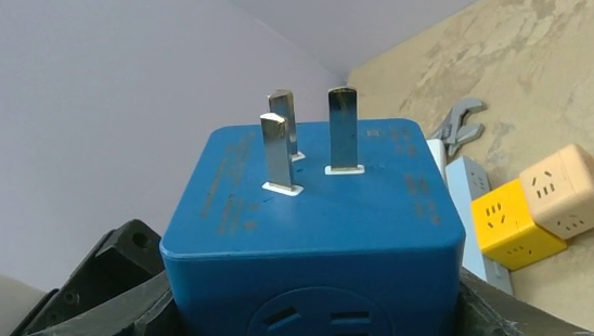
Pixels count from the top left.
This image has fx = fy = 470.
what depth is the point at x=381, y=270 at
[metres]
0.089 m
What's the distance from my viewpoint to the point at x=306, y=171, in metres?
0.111 m
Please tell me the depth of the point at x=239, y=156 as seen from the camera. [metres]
0.119 m
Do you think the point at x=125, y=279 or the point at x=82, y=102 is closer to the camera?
The point at x=125, y=279
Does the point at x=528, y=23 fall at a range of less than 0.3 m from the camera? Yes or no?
No
